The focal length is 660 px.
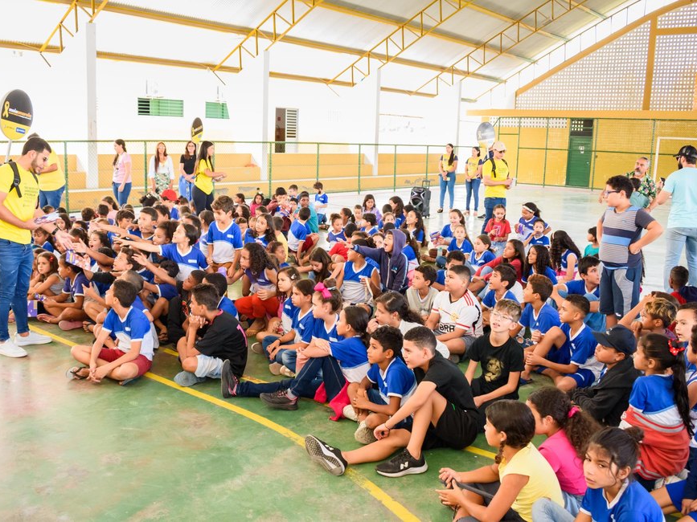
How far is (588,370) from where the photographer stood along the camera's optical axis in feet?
17.2

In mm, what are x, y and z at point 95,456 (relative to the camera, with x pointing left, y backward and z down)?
(1617, -4169, 1250)

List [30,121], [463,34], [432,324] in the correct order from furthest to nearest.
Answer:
[463,34]
[30,121]
[432,324]

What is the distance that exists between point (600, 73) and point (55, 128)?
70.2 feet

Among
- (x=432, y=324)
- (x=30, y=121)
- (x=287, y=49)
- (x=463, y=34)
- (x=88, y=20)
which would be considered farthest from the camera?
(x=463, y=34)

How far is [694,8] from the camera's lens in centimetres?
2511

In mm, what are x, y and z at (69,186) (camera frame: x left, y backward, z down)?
(6979, -16314, -1860)

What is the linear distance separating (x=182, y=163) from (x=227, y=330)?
21.8 ft

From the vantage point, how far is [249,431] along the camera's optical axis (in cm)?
460

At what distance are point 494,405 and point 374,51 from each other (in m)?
22.4

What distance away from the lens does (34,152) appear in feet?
19.0

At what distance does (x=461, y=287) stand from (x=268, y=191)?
13928 millimetres

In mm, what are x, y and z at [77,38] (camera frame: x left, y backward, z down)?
(6849, -16491, -5639)

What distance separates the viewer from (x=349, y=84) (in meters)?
25.6

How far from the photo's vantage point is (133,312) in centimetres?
533

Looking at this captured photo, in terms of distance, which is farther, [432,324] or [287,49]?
[287,49]

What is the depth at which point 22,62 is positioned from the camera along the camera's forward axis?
16865mm

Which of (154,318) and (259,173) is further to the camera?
(259,173)

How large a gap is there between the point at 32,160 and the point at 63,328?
6.06 feet

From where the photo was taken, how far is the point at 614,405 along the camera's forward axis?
4.37 m

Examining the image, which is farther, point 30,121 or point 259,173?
point 259,173

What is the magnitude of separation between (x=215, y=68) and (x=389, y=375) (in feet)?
61.0

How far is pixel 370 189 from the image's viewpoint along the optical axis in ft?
76.0
